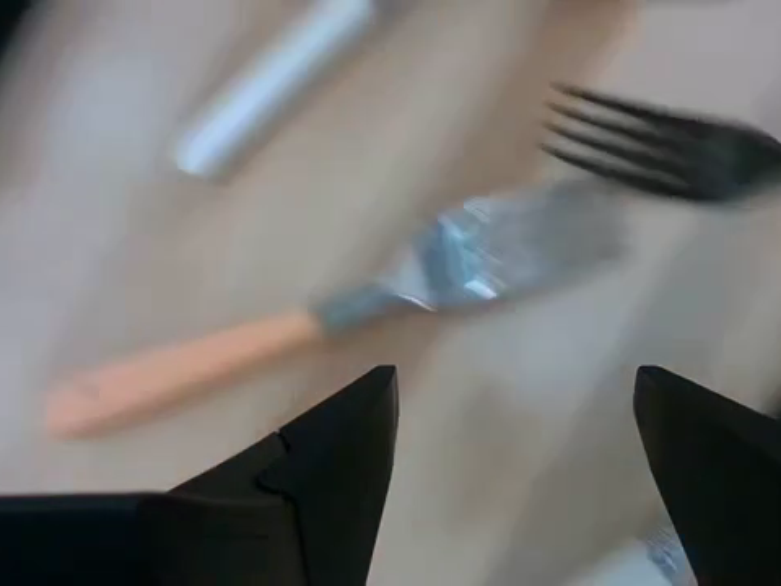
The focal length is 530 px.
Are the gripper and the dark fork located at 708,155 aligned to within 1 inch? No
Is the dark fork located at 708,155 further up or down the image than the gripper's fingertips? Up
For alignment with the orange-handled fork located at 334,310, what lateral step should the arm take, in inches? Left: 2.0 inches
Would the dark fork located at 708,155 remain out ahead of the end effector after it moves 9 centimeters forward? No
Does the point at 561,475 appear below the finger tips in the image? Yes
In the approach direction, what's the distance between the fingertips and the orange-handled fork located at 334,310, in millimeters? Roughly 49 millimeters
